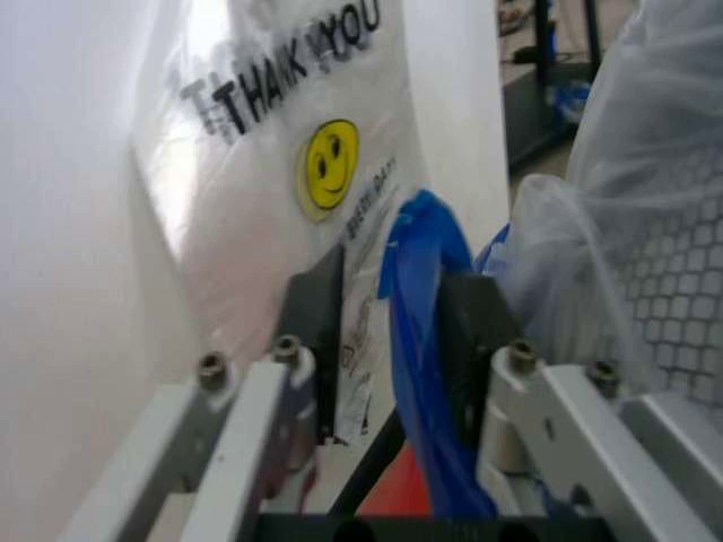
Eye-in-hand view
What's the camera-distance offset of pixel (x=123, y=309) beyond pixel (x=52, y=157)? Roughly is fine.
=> 0.04 meters
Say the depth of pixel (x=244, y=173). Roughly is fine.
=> 0.28 meters
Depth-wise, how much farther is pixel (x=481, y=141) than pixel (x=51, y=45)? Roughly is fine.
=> 0.44 meters
